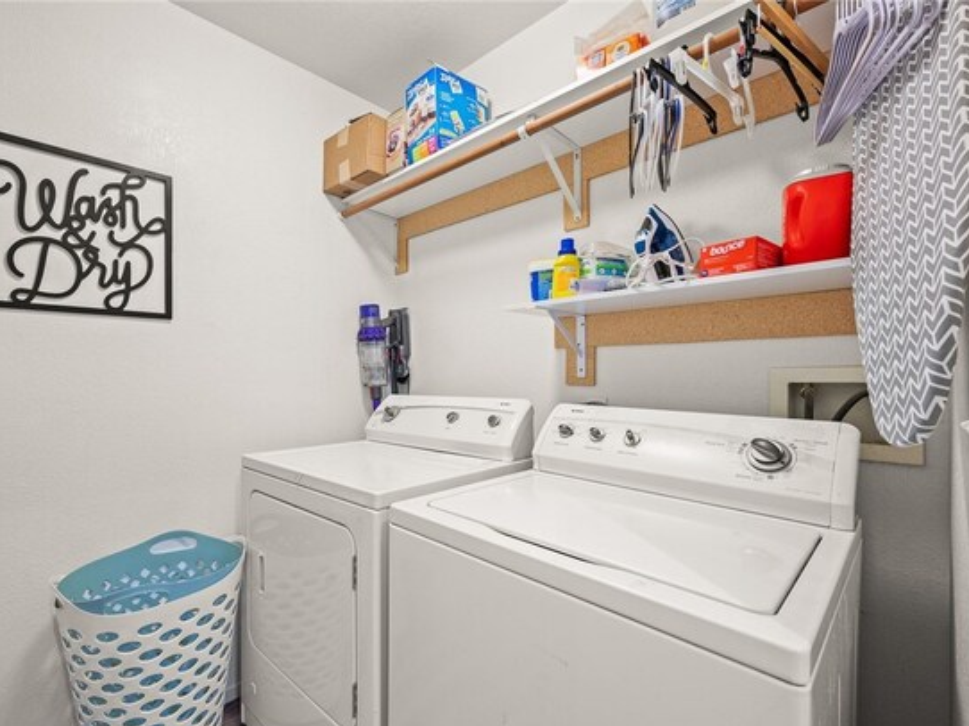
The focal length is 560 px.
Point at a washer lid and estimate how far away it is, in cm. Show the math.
Position in the image: (648, 535)
Edges: (429, 503), (801, 567)
Span in the image = √((801 - 429)² + (567 - 503)²) = 377 px
Actual span ≈ 59.4 cm
Depth = focal length · actual span / span in the image = 560 · 59.4 / 377 = 88.2 cm
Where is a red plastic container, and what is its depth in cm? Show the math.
Position in the image: (817, 215)
Edges: (803, 263), (832, 167)
Span in the image = √((832 - 803)² + (263 - 167)²) = 100 px
Actual span ≈ 17.8 cm
Depth = focal length · actual span / span in the image = 560 · 17.8 / 100 = 99.7 cm
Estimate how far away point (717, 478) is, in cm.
102.0
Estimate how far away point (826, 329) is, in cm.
111.6
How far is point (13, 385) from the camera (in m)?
1.247
